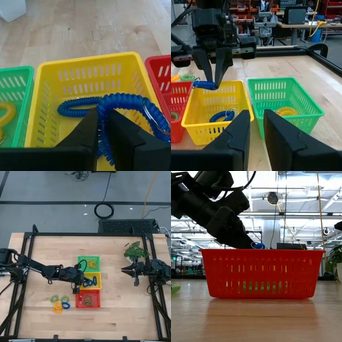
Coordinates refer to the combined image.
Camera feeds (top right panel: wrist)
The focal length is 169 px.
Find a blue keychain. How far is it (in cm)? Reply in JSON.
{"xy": [204, 85], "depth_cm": 30.6}
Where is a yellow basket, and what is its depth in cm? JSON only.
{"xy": [197, 130], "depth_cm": 25.4}
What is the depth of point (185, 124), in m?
0.26
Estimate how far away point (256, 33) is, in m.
2.18
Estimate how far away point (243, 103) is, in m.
0.34
